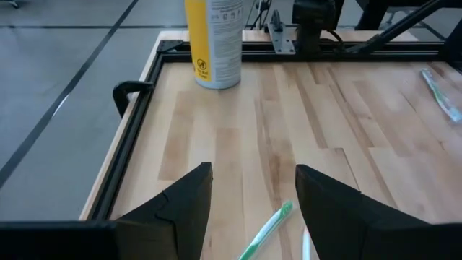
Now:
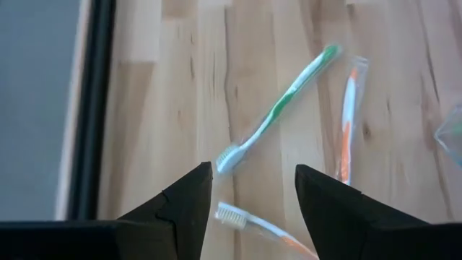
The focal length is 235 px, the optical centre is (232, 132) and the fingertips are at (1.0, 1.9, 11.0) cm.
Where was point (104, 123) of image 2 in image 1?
out of view
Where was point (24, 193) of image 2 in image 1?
out of view
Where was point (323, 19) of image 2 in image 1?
[280, 181]
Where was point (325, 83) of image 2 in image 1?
[285, 234]
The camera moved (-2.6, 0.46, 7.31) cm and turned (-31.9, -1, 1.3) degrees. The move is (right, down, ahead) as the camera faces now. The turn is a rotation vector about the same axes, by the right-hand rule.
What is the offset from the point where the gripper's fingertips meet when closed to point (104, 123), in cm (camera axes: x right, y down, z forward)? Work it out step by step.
In image 1: out of view, so can't triangulate
Depth by eye ~ 24.3 cm
Right of the camera ~ -13.4 cm
Down from the camera ~ -0.9 cm
From the fingertips = (right, down, depth) - fingertips = (-13.4, -0.9, 24.3) - (1.0, 1.9, 11.0) = (-14.4, -2.8, 13.3) cm
Between the fingers? no
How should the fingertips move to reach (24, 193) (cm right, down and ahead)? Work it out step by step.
In image 1: out of view, so can't triangulate
Depth by eye ~ 23.7 cm
Right of the camera ~ -21.3 cm
Down from the camera ~ 6.3 cm
From the fingertips = (right, down, depth) - fingertips = (-21.3, 6.3, 23.7) - (1.0, 1.9, 11.0) = (-22.3, 4.4, 12.7) cm
Between the fingers? no
